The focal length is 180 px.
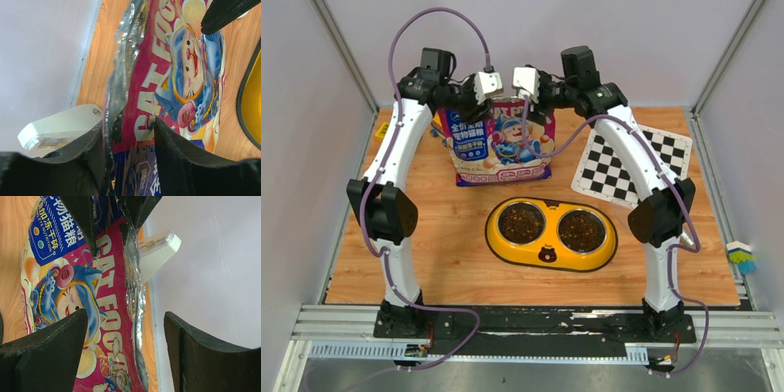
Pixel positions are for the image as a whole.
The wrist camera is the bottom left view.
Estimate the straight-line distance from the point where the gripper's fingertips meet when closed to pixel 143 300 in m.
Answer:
0.021

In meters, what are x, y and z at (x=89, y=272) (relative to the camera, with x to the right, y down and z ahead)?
(-0.045, -0.024, 0.194)

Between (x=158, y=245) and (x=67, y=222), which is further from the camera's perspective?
(x=158, y=245)

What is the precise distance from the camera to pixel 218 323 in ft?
1.290

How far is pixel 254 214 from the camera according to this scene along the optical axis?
1.121 feet

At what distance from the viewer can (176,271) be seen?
0.502 metres

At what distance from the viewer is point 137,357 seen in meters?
0.139

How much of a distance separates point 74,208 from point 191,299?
39.8cm

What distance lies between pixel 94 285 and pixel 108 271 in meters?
0.024

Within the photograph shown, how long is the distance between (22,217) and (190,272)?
1.413ft

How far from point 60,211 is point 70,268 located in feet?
0.245

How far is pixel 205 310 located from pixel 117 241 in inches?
13.14

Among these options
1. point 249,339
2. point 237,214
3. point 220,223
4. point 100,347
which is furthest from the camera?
point 220,223

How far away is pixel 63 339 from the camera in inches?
3.90

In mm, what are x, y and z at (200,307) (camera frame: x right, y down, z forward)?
(174, 34, 433)

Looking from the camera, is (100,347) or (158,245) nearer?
(100,347)

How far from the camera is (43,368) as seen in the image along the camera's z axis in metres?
0.079

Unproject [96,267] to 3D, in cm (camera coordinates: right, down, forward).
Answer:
(-3.6, -2.8, 18.7)

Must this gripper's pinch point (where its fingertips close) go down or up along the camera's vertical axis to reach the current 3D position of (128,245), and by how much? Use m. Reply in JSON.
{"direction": "up", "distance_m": 0.060}

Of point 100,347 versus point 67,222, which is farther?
point 67,222

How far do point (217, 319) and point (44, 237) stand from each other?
1.242ft

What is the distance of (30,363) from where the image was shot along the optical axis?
0.069 metres

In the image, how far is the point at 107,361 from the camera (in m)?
0.186

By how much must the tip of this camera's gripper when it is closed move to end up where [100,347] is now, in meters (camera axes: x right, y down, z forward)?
(-0.029, 0.041, 0.042)

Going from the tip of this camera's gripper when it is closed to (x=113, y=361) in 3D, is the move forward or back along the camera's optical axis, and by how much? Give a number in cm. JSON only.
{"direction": "forward", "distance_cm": 3.0}

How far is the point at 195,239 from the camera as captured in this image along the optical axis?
0.453 m

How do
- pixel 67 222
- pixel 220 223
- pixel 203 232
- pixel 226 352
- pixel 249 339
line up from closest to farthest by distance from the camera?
1. pixel 226 352
2. pixel 67 222
3. pixel 249 339
4. pixel 220 223
5. pixel 203 232
